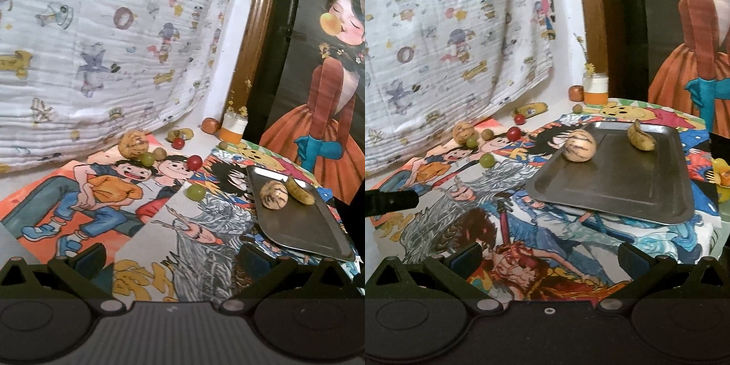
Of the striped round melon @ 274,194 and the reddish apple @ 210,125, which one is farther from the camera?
The reddish apple is the more distant one.
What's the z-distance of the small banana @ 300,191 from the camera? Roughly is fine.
Depth: 41 centimetres.
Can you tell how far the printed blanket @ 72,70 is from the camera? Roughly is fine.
Estimated at 20 centimetres.
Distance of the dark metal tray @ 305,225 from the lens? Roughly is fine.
About 33 centimetres.
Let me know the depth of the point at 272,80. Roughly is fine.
Close to 82 centimetres.
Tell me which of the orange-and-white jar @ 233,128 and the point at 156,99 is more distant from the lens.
the orange-and-white jar @ 233,128
